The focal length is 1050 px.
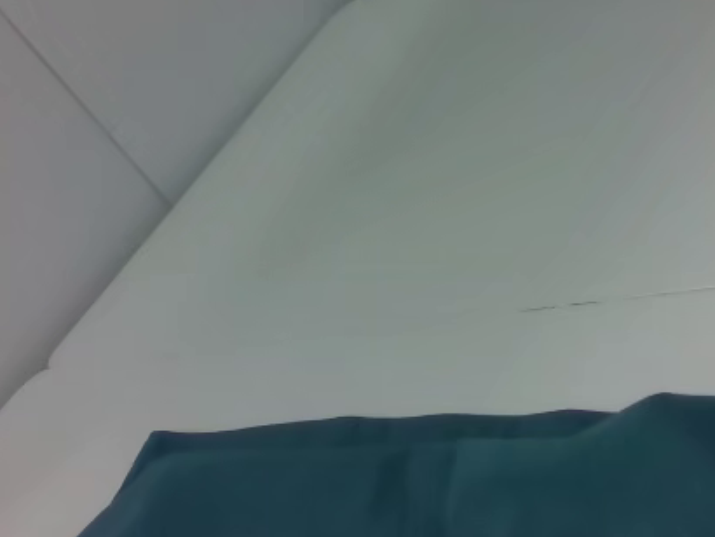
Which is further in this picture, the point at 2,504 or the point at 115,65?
the point at 115,65

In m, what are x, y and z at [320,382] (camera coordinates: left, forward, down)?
(0.022, 0.635, 0.068)

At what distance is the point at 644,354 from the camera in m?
0.47

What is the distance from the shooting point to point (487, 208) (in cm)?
66.7

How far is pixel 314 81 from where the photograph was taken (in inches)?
44.09

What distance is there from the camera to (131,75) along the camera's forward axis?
3.566 feet

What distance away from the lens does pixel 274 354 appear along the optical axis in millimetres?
698

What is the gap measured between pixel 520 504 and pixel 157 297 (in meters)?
0.54

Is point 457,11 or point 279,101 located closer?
point 457,11

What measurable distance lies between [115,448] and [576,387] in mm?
380

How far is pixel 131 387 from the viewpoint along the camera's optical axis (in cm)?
80.9

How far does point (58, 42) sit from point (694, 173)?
69.1 cm

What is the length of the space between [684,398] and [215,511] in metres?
0.28

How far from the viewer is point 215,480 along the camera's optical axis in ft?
2.03

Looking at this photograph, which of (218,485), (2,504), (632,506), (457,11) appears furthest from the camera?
(457,11)

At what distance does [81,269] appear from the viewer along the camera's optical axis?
1.04 metres

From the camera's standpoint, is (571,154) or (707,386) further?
(571,154)

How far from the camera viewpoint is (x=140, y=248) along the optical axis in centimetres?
106.0

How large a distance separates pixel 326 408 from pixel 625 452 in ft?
0.69

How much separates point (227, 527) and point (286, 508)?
41mm

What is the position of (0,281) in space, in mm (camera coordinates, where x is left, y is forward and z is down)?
(330, 985, 12)

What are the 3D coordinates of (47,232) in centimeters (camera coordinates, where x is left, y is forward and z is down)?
(29.7, 101.8, -3.5)

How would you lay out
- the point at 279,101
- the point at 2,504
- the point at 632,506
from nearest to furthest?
the point at 632,506
the point at 2,504
the point at 279,101
